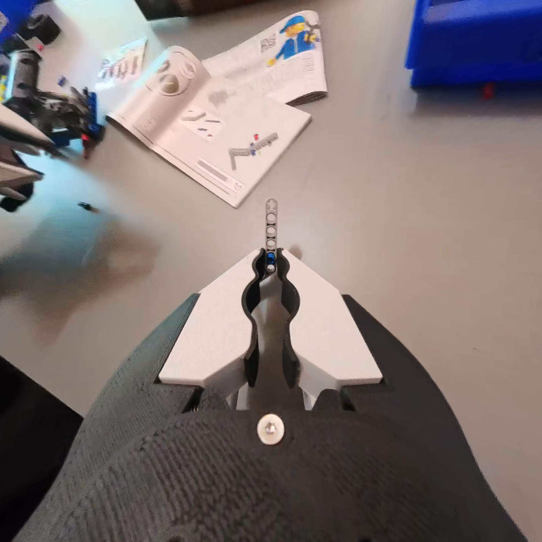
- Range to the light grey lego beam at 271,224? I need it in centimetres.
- 13.8 cm from the camera.
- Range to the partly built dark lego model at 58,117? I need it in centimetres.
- 26.2 cm from the camera.
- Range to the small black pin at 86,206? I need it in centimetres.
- 24.2 cm from the camera.
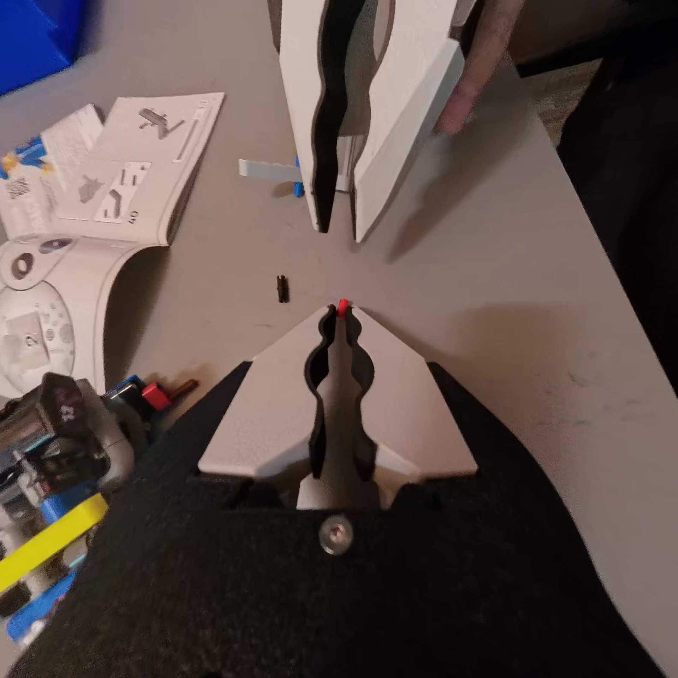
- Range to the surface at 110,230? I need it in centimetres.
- 20.1 cm from the camera.
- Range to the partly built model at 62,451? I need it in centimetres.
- 10.0 cm from the camera.
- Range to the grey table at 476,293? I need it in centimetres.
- 14.6 cm from the camera.
